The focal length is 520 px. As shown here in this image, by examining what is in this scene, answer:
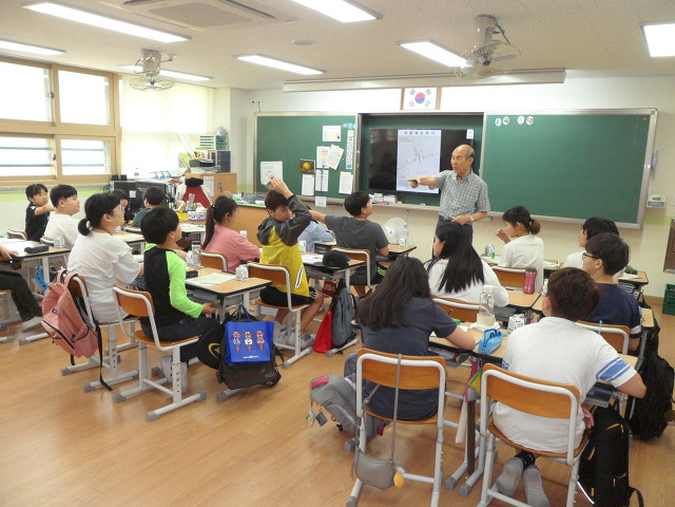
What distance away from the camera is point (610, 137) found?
21.1ft

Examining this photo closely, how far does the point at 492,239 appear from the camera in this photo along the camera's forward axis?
24.3ft

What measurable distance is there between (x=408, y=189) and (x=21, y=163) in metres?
5.58

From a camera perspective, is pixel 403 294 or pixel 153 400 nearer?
pixel 403 294

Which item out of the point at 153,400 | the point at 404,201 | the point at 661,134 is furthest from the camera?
the point at 404,201

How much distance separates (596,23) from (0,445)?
197 inches

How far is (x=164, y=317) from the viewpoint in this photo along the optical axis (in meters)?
3.44

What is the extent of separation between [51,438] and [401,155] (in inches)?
240

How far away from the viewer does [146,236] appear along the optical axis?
11.3 ft

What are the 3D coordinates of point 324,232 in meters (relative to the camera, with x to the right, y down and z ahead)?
(-0.15, -0.23, 5.88)

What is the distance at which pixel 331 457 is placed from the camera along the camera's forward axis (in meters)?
3.02

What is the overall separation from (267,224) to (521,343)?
2698mm

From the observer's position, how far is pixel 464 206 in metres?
5.02

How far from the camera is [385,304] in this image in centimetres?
245

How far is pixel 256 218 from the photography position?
26.8ft

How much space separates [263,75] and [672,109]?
17.6 ft

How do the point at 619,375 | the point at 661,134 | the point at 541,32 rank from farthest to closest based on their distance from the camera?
the point at 661,134 → the point at 541,32 → the point at 619,375

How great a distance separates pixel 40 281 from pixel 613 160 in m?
6.60

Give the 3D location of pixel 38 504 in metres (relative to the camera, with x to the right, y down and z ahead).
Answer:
(-1.47, 1.23, 2.54)

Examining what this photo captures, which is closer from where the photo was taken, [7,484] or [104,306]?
[7,484]

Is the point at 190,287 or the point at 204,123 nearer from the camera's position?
the point at 190,287

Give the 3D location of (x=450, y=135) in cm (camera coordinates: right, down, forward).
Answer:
(164, -170, 747)

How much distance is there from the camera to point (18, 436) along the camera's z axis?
3.13m
